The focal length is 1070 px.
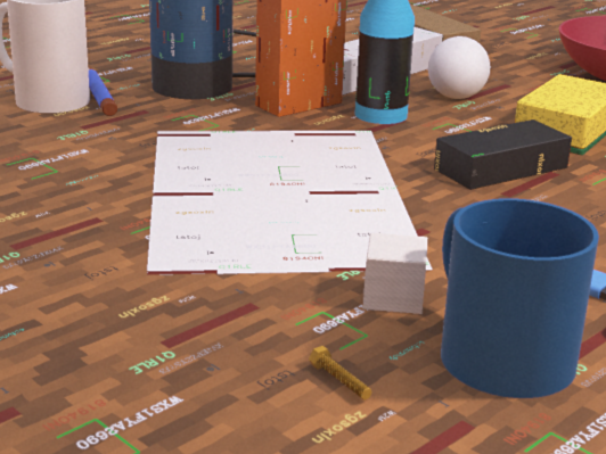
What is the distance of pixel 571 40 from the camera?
3.957 feet

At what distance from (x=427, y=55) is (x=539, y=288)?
0.678m

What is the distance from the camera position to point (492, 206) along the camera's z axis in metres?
0.678

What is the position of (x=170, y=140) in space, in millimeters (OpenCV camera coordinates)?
(-127, -83, 1017)

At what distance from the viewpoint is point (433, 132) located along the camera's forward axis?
3.481ft

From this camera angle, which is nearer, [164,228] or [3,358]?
[3,358]

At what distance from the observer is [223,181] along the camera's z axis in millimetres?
931

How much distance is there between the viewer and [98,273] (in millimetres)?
771

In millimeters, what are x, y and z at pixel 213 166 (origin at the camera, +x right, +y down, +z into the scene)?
(-81, -54, 961)

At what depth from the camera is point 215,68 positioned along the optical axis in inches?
44.30

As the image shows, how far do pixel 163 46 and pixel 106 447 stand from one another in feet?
2.002

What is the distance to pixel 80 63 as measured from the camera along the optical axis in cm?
107.7

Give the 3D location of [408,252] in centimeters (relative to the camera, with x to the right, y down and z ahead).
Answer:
(7.2, 1.7, 72.7)

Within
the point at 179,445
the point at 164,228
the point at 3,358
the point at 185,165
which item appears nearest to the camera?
the point at 179,445

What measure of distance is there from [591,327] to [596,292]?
4.1 cm

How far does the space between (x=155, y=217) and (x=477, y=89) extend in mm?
437

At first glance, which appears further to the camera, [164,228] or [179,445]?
[164,228]

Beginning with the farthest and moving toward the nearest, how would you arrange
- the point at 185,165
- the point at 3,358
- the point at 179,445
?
the point at 185,165 → the point at 3,358 → the point at 179,445

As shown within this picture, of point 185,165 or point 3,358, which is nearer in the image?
point 3,358

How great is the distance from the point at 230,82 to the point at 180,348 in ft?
1.731

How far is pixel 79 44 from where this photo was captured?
3.507ft

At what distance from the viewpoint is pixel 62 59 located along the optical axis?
3.474 ft

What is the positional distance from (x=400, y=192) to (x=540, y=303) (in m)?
0.319
